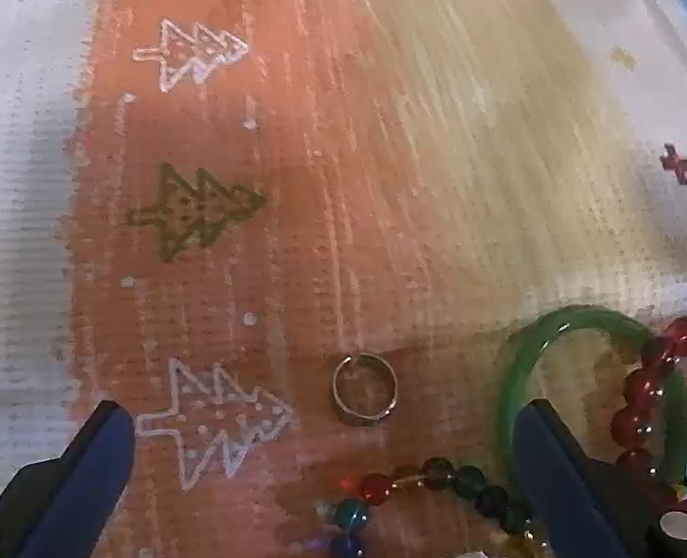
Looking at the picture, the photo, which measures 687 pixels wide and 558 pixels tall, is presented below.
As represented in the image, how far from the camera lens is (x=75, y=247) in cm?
15.9

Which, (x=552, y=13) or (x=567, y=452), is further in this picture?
(x=552, y=13)

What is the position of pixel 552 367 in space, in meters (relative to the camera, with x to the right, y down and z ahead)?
(0.066, 0.028, 0.169)

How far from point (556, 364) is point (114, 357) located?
0.13m

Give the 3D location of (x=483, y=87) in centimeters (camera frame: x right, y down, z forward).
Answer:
(5.5, -7.4, 20.8)

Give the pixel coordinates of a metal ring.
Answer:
(364, 386)

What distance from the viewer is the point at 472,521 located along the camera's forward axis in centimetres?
14.9

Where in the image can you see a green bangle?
(526, 359)

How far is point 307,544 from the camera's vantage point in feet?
0.46

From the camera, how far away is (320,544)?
0.14m

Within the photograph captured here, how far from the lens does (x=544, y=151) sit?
0.654ft

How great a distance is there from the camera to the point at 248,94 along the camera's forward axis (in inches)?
7.52

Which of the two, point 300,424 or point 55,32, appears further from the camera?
point 55,32

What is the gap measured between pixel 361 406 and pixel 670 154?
0.17 metres

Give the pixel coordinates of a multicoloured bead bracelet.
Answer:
(409, 477)

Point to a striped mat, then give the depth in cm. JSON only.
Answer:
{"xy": [407, 68], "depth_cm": 20.6}

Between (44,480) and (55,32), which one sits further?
(55,32)

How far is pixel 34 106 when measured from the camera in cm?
17.4

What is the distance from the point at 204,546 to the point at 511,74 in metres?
0.20

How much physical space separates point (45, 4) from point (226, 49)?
0.279 ft

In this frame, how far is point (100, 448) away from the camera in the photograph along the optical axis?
91 mm
